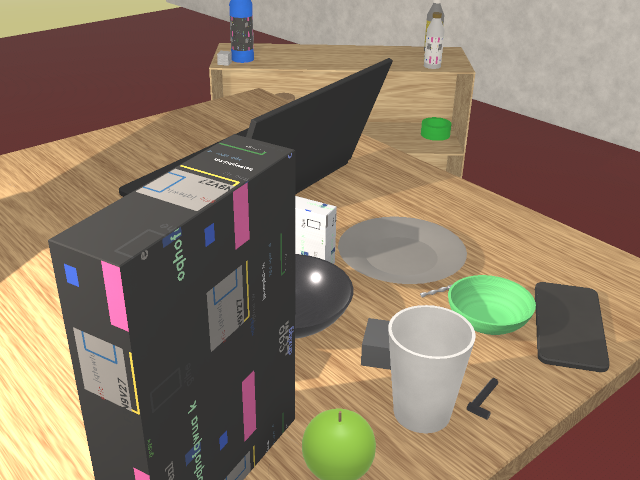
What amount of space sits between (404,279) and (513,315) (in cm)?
13.5

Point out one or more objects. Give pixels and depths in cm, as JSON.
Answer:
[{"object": "cup", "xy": [423, 375], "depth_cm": 66.4}, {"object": "plate", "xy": [402, 250], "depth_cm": 98.6}]

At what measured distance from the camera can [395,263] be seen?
0.958 metres

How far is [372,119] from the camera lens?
2869 millimetres

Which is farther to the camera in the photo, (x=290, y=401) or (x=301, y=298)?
(x=301, y=298)

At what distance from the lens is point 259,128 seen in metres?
0.896

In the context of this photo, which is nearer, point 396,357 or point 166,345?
point 166,345

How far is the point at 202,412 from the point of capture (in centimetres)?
56.3

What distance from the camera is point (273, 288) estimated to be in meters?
0.609

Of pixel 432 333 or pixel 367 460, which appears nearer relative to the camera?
pixel 367 460

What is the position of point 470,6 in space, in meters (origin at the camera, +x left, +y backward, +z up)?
(-0.758, -3.779, 1.175)

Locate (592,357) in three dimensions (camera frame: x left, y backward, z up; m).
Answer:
(-0.290, -0.798, -0.125)

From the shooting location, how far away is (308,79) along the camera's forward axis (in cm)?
278.8

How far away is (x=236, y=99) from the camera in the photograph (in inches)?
57.64

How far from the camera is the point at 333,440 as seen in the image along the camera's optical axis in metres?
0.627

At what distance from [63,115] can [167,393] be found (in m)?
3.433

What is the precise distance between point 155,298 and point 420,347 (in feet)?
1.102

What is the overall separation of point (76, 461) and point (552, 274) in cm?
60.3
